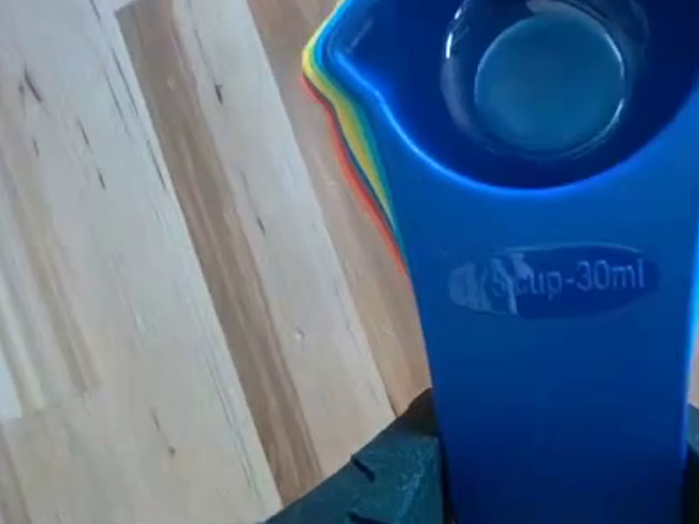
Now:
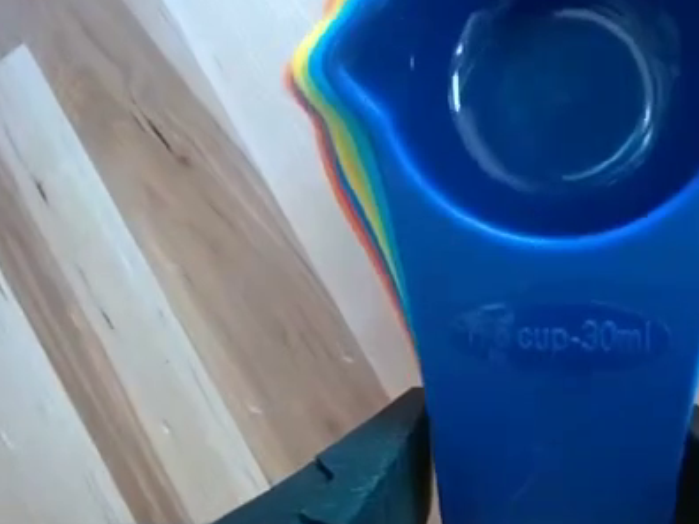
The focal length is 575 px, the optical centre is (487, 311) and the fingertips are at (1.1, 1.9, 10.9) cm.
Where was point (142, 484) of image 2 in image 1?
[267, 389]
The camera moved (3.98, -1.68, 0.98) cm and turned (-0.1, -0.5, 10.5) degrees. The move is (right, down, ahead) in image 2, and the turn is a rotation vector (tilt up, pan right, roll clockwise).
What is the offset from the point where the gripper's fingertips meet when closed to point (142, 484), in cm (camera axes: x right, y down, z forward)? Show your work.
Same point in image 1: (267, 389)
Lens distortion: small
Without the rotation = (267, 389) rotated by (0.1, 0.5, -10.5) degrees = (290, 426)
Shift in x = 290 - 142 = 148 px
Pixels from centre = 290 - 487 = -197 px
Depth = (focal length * move right - pixels from centre * move ahead) / shift = (575 * 3.98 - (-197) * 0.98) / 148 = (2288.5 - (-193.06)) / 148 = 2481.56 / 148 = 16.8 cm
Right of the camera = (x - centre x) * depth / focal length = (142 - 487) * 16.8 / 575 = -10.1 cm
Down from the camera = (y - centre y) * depth / focal length = (484 - 311) * 16.8 / 575 = 5.1 cm
Offset = (right, down, depth) - fingertips = (-10.1, 5.1, 16.8) - (1.1, 1.9, 10.9) = (-11.2, 3.2, 5.9) cm
Between the fingers? no
